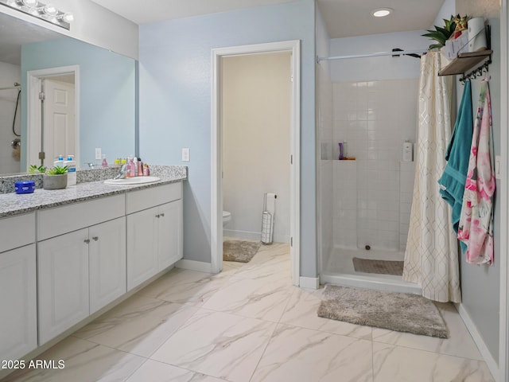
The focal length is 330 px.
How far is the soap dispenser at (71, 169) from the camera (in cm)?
253.1
